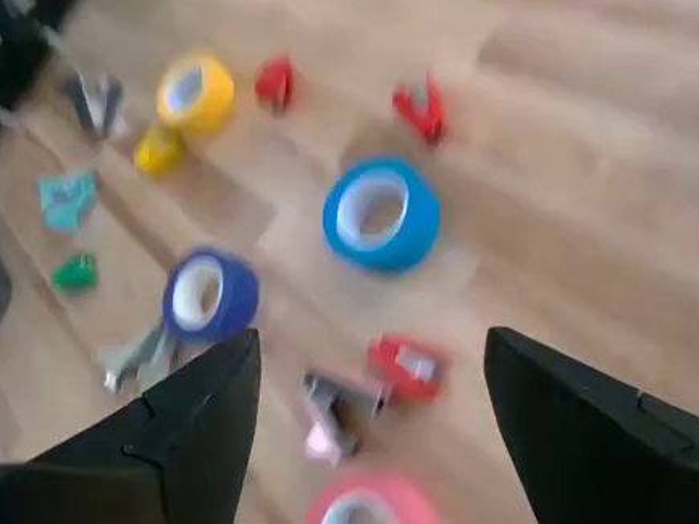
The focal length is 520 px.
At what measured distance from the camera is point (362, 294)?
0.292 m

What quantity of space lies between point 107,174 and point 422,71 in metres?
0.295

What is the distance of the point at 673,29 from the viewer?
0.251m

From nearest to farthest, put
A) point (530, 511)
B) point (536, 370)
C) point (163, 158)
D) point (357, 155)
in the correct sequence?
point (536, 370)
point (530, 511)
point (357, 155)
point (163, 158)

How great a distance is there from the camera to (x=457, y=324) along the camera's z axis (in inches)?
10.22

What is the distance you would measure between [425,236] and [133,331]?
0.231 m

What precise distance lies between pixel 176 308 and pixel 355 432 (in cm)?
13.9

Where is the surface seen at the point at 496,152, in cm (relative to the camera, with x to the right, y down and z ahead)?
(7.7, -5.8, 27.8)

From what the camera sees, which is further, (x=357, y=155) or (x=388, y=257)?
(x=357, y=155)

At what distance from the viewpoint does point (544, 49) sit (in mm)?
281

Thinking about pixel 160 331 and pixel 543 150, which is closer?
pixel 543 150

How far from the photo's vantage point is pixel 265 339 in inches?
12.37

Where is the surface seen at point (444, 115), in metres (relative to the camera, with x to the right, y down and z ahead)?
(0.054, -0.084, 0.300)

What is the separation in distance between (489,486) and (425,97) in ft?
0.685

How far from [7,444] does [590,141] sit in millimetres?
468

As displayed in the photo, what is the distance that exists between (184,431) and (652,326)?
0.213m

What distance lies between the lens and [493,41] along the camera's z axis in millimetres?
299

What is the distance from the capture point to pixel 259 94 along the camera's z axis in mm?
359

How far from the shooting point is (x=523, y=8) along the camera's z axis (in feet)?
0.967

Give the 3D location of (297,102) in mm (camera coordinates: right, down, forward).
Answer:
(-36, -112, 362)

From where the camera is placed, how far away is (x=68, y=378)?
0.395m

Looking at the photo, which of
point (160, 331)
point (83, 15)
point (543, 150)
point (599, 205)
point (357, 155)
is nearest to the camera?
point (599, 205)

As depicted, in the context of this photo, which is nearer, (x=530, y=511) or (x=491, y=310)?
(x=530, y=511)
